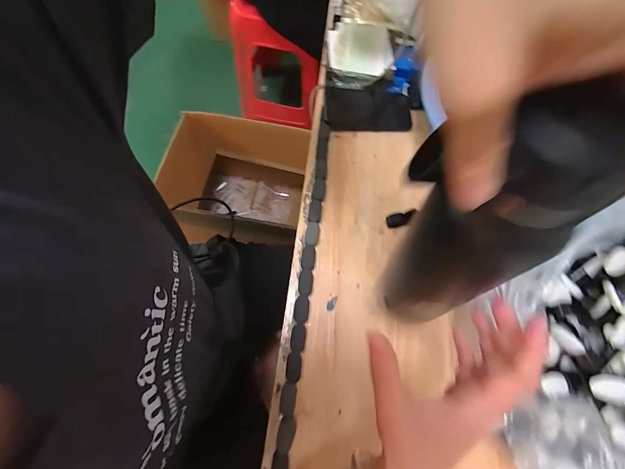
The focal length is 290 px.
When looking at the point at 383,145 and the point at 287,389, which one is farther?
the point at 383,145

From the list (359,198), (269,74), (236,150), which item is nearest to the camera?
(359,198)

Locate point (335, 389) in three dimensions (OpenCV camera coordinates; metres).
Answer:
(0.032, 0.210, 0.390)

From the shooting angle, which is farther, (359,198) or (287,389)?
(359,198)

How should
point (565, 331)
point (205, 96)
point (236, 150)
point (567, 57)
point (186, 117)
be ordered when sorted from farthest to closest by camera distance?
point (205, 96)
point (236, 150)
point (186, 117)
point (565, 331)
point (567, 57)

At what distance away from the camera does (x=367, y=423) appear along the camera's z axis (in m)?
0.368

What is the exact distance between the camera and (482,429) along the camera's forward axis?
7.22 inches

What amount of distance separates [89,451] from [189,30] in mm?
1840

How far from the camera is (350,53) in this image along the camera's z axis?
0.563m

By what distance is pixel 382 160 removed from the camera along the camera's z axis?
0.512 metres

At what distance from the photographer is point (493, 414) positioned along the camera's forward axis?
0.180 m

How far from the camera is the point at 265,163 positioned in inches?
41.01

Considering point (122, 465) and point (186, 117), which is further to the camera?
point (186, 117)

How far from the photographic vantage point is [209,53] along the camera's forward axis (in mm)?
1582

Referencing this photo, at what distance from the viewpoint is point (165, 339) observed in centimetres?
23.9

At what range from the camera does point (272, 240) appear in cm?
68.8

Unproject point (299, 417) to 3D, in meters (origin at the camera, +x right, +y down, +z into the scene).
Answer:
(-0.017, 0.237, 0.376)

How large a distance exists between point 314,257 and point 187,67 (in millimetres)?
1696

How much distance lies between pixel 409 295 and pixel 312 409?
0.791 feet

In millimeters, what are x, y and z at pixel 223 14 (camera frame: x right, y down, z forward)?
(-439, -1082, 1420)

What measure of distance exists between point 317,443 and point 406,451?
209 mm

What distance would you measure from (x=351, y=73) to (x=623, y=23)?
1.699 ft

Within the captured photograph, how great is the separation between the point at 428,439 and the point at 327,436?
0.708 ft
